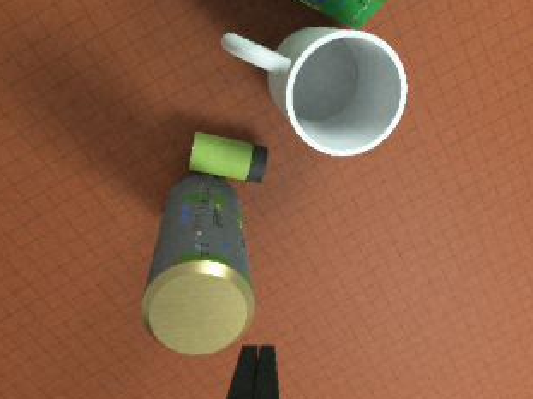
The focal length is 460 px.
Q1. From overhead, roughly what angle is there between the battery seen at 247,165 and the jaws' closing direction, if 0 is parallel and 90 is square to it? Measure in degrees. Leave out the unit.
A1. 15

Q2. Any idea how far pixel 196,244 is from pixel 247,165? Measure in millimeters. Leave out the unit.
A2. 94

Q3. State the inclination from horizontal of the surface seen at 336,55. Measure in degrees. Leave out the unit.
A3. 0

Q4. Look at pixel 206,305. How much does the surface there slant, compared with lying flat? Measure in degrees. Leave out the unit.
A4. 0

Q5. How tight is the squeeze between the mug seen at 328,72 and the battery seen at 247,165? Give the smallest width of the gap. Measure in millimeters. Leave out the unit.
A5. 25

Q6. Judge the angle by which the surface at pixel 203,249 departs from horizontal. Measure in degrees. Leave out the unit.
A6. 90

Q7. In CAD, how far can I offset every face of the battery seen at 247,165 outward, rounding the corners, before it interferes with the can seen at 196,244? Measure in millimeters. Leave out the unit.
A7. 4

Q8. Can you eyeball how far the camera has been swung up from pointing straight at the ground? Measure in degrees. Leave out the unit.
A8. 23

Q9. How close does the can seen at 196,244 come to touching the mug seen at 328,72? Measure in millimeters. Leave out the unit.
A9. 63

